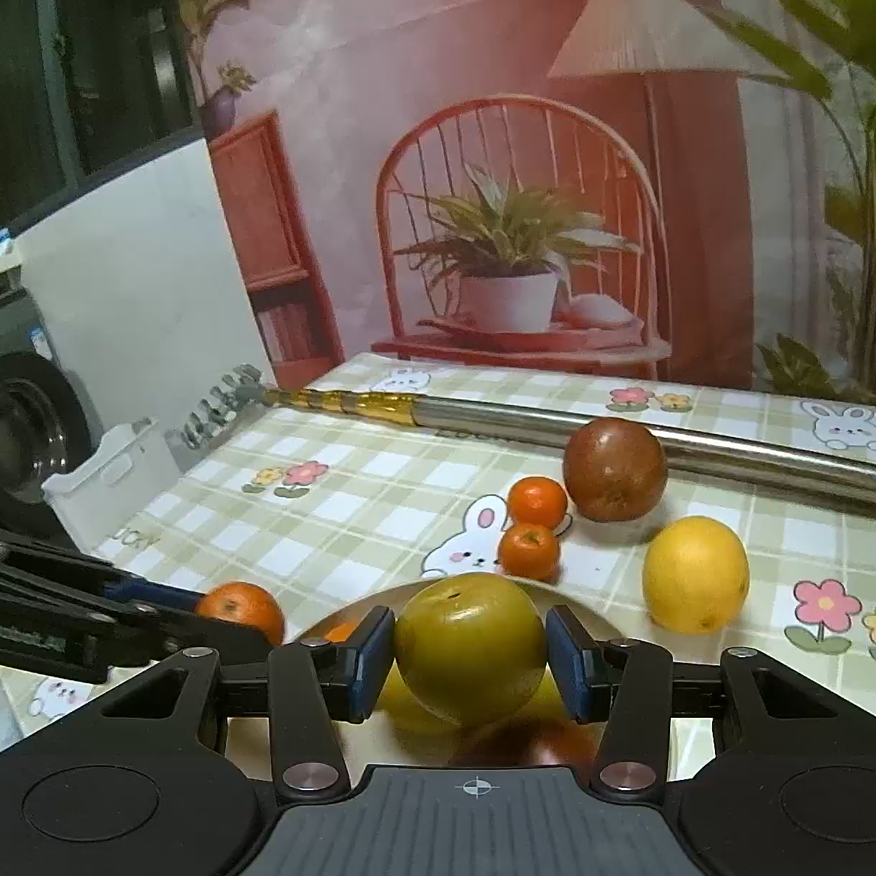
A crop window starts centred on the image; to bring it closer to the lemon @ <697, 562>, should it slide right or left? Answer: Right
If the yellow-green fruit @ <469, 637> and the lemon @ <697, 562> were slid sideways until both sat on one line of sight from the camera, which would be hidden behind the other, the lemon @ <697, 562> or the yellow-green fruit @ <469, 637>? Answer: The lemon
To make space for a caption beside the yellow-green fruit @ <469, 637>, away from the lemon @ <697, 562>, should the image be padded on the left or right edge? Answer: Left
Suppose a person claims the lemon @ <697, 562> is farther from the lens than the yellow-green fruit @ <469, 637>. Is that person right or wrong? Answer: Right
